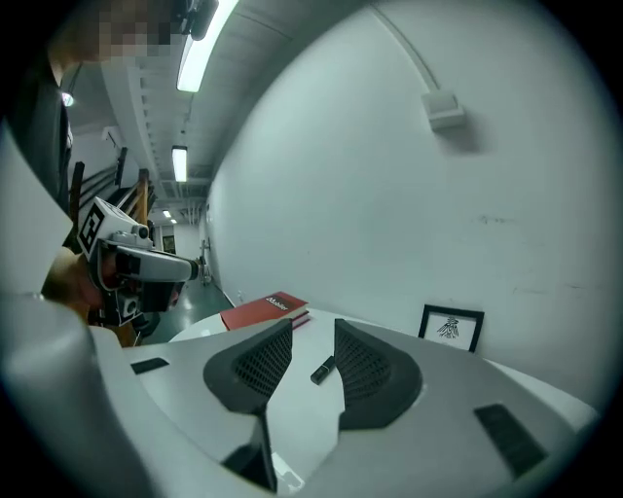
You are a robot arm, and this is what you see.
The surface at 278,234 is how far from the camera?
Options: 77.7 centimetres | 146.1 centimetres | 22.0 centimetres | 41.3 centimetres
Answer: 77.7 centimetres
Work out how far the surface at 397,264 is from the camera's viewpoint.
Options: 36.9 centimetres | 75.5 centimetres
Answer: 36.9 centimetres
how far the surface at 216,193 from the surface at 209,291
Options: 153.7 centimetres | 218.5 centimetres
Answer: 218.5 centimetres
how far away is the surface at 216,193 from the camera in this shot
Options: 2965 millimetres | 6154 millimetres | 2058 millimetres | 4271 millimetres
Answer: 2058 millimetres
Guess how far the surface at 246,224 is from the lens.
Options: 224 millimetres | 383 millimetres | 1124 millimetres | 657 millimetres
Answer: 1124 millimetres
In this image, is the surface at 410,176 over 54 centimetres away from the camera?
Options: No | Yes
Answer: No
